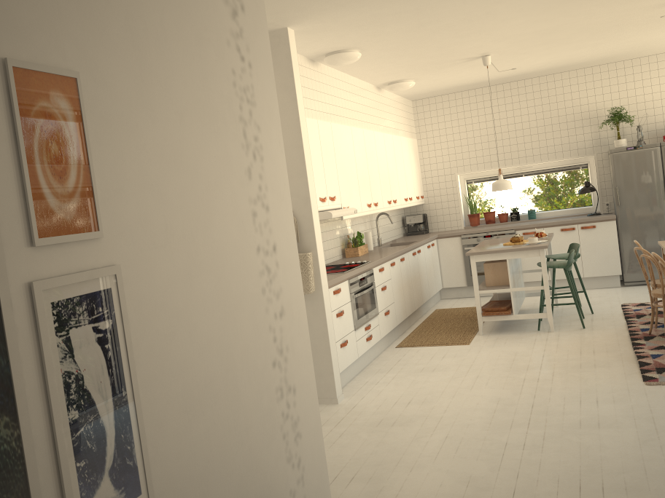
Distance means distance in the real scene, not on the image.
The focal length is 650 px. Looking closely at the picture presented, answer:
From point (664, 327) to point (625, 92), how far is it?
4.20m

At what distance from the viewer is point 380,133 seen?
25.6 feet

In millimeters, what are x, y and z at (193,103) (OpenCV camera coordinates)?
(-311, -326, 1435)

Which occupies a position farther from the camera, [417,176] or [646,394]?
[417,176]

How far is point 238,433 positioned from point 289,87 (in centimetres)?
377

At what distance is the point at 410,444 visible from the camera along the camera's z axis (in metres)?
4.03

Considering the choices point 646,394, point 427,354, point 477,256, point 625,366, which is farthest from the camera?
point 477,256

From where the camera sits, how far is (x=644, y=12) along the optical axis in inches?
233

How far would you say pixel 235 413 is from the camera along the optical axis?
4.84ft

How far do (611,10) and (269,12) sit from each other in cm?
319

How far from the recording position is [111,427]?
3.58 ft

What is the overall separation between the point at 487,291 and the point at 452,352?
0.83m

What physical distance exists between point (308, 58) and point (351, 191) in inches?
56.4

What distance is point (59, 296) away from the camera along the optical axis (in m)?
1.01

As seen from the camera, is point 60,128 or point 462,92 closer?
point 60,128

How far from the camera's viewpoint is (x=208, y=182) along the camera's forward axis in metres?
1.46

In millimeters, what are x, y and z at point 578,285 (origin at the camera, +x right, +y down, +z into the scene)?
(3211, 479, 8519)

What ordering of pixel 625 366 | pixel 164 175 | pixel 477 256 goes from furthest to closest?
pixel 477 256 → pixel 625 366 → pixel 164 175

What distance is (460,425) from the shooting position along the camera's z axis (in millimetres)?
4235

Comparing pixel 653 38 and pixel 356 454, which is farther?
pixel 653 38

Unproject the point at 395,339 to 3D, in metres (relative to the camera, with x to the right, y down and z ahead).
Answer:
(0.67, 0.97, 6.96)

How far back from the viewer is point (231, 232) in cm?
154

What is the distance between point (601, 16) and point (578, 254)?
2.49 m
